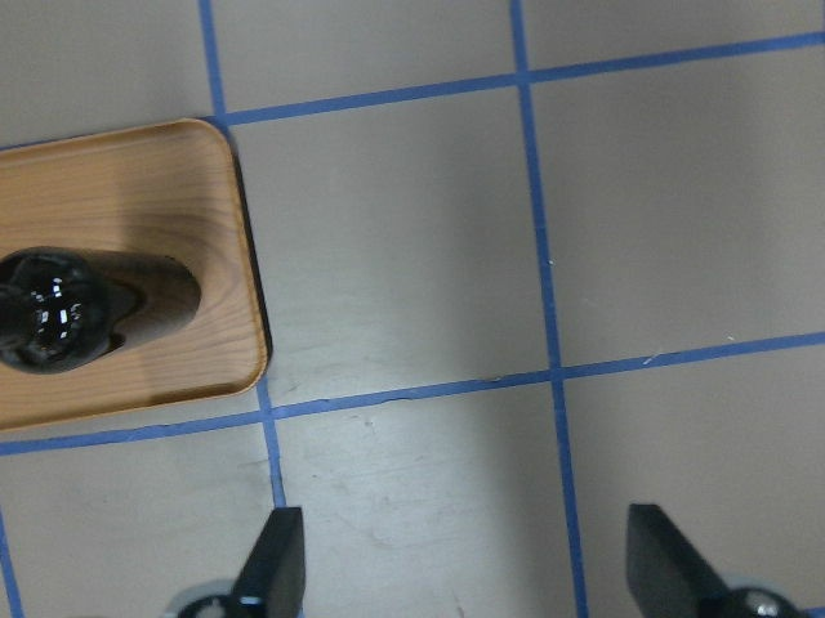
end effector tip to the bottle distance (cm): 26
